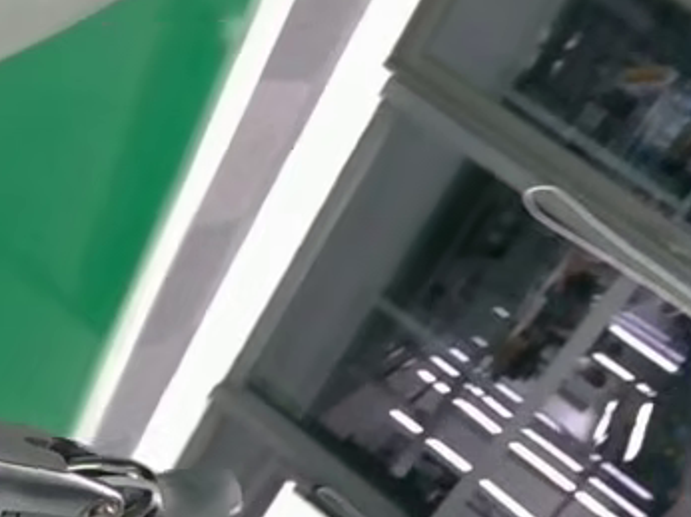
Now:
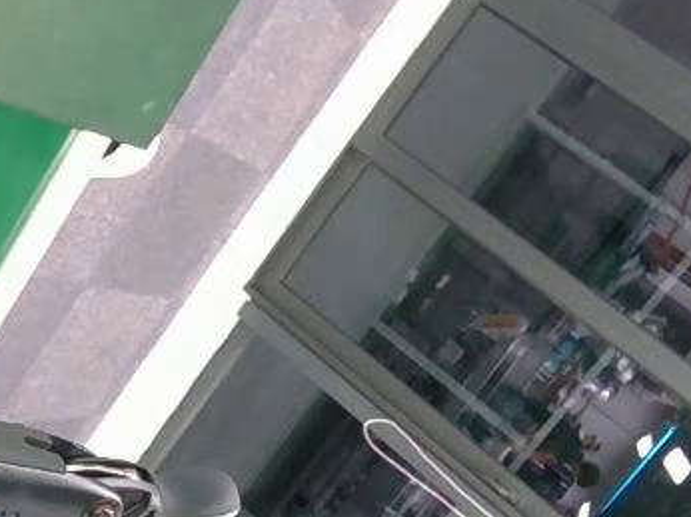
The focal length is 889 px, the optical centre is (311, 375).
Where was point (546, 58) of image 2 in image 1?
out of view
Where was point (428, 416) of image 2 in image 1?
[590, 177]
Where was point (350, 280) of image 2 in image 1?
[492, 41]
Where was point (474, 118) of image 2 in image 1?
out of view
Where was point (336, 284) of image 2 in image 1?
[477, 48]
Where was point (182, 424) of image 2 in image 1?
[328, 216]
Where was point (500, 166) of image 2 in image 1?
out of view
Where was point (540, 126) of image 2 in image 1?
out of view
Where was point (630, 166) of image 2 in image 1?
out of view
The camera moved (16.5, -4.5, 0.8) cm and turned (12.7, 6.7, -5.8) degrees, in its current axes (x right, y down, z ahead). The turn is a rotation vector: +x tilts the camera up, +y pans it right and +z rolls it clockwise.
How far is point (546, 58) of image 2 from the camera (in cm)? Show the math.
Same point in image 1: out of view, so can't triangulate
Depth ≈ 267.1 cm
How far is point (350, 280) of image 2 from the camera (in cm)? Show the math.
Same point in image 1: (492, 41)
Lens distortion: small
With the camera's turn undone = (492, 41) rotated by (-12.7, -6.7, 5.8) degrees = (400, 269)
Disparity in x = 400 − 350 = 50 px
Pixels from centre = 400 − 311 = 89 px
Depth = (focal length × move right − pixels from centre × move ahead) / disparity = (889 × 16.5 − 89 × 0.8) / 50 = (14668.5 − 71.2) / 50 = 14597.3 / 50 = 291.9 cm
